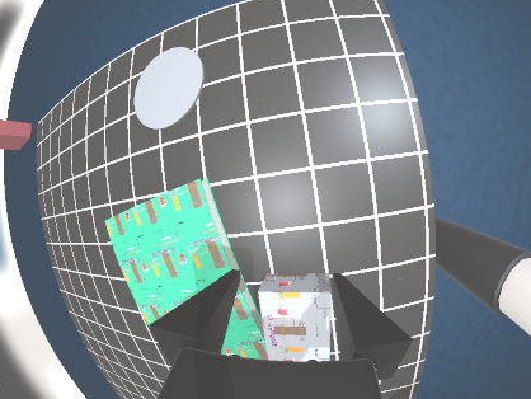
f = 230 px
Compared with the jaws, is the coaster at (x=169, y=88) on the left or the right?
left
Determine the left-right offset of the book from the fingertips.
left 10.4 centimeters
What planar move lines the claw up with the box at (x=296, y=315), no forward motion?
right 0.9 centimeters, then down 3.5 centimeters
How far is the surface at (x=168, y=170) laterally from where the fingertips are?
left 12.8 centimeters
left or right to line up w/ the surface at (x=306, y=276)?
right
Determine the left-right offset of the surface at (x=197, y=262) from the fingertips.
left 8.8 centimeters
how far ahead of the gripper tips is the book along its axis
2.5 centimeters
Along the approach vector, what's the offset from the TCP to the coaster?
7.4 centimeters
